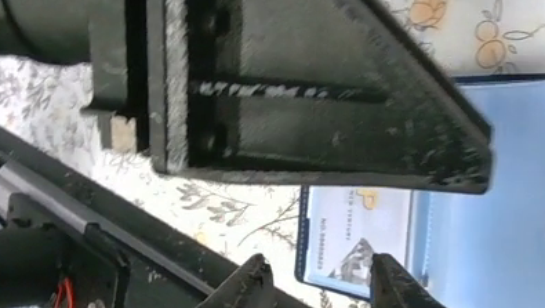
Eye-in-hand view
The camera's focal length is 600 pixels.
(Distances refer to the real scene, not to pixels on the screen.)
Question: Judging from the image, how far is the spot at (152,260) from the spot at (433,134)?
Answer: 29.7 centimetres

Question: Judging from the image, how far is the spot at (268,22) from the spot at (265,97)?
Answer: 1.9 centimetres

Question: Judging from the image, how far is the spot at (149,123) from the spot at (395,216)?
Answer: 13.5 centimetres

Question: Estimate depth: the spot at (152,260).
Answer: 41.1 centimetres

